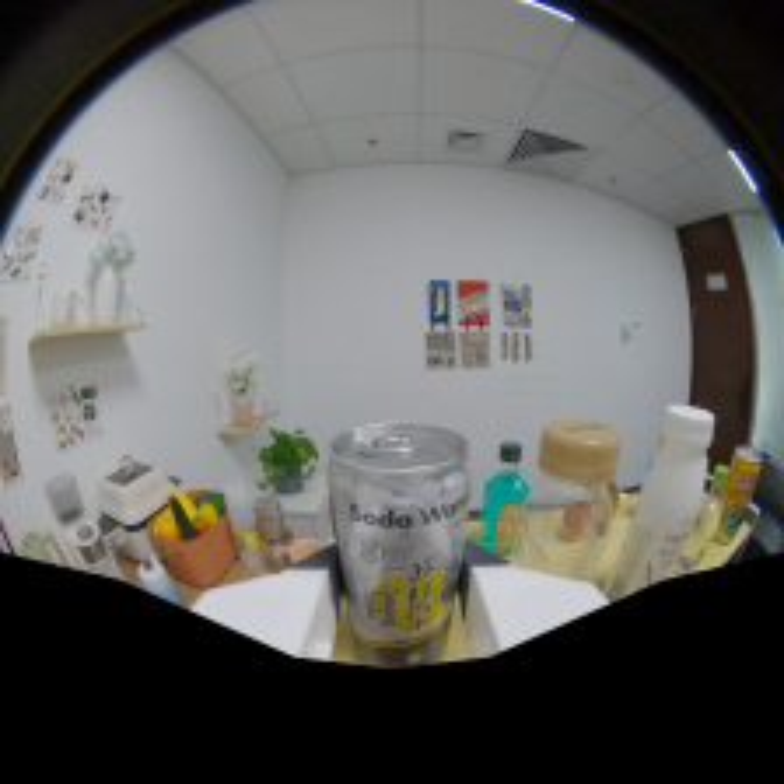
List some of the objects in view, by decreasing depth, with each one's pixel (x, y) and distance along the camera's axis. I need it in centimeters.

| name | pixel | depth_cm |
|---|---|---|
| green potted plant | [292, 460] | 126.2 |
| pink vase | [243, 407] | 124.3 |
| brown basket | [204, 561] | 48.1 |
| teal green bottle | [505, 491] | 21.9 |
| clear jar with tan lid | [568, 509] | 10.7 |

